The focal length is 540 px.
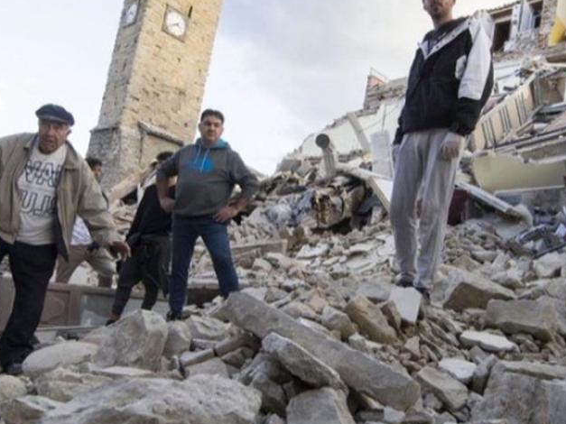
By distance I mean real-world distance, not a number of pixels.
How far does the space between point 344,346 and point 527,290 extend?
2.10 meters

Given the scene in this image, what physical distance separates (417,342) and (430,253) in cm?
75

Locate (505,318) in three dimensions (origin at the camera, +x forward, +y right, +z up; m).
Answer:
(2.92, 1.26, -0.60)

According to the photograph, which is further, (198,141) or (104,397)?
(198,141)

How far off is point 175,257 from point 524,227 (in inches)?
156

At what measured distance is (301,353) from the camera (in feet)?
6.10

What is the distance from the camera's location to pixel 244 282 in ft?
16.7

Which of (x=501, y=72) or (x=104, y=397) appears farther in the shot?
(x=501, y=72)

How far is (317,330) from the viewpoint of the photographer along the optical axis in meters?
2.18

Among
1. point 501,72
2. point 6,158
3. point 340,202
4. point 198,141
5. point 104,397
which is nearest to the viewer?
point 104,397

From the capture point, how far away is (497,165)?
22.3ft

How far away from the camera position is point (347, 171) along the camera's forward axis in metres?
8.86

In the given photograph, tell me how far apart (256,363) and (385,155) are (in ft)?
24.5

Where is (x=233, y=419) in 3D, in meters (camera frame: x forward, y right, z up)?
(1.32, -0.12, -0.51)

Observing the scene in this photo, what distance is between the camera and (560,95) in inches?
505

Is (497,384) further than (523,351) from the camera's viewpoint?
No

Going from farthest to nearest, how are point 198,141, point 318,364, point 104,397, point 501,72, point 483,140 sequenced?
point 501,72, point 483,140, point 198,141, point 318,364, point 104,397

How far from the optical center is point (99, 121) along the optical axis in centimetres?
1645

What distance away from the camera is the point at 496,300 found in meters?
3.07

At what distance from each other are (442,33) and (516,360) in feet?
6.48

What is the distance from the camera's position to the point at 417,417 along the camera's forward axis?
6.29 ft

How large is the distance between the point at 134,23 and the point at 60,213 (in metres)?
14.7

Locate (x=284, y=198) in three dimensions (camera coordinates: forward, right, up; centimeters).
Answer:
(991, 8, 23)
